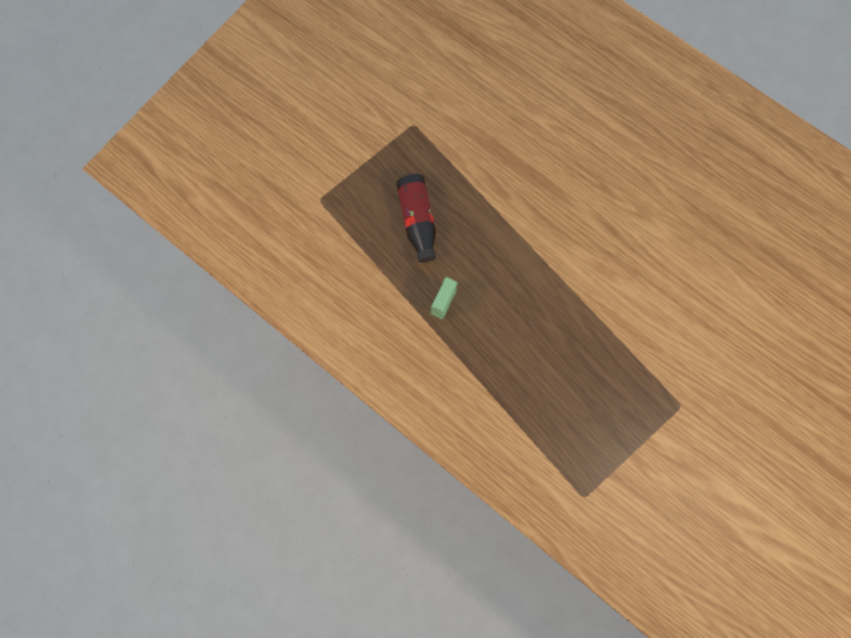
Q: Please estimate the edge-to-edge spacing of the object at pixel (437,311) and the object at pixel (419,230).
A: 46 mm
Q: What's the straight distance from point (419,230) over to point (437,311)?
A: 138 mm
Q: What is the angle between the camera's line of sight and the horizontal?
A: 79 deg
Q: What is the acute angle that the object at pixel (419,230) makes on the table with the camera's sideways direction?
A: 78 deg
